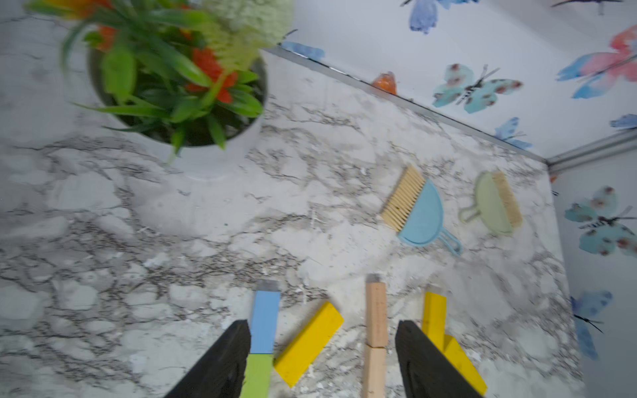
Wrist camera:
Operator: Give me the depth of the point at <217, 361>. Measure in inches. Answer in a sentence.
Robot: The point at <217, 361> has a depth from the camera of 2.7 inches.
Operator: Which one is more in the foreground, the point at <447, 67> or the point at <384, 377>? Answer in a sentence.
Robot: When the point at <447, 67> and the point at <384, 377> are compared by distance to the camera, the closer is the point at <384, 377>.
Operator: Who's farther from the camera here, the point at <440, 307> or the point at <92, 220>? Answer in a sentence.
Robot: Of the point at <440, 307> and the point at <92, 220>, the more remote from the camera is the point at <440, 307>.
Operator: Which of the point at <237, 115> and the brush located at <422, 216> is at the greater distance from the camera? Answer in a sentence.
Robot: Between the point at <237, 115> and the brush located at <422, 216>, the one lying at greater depth is the brush located at <422, 216>.
Operator: Can you measure the point at <440, 307> to the brush located at <422, 216>, in inches? Answer in a sentence.
Robot: The direct distance between the point at <440, 307> and the brush located at <422, 216> works out to 5.3 inches.
Operator: From the point at <237, 115>, how far is the point at <384, 377>, in inches? Answer in a sentence.
Robot: The point at <237, 115> and the point at <384, 377> are 13.7 inches apart.
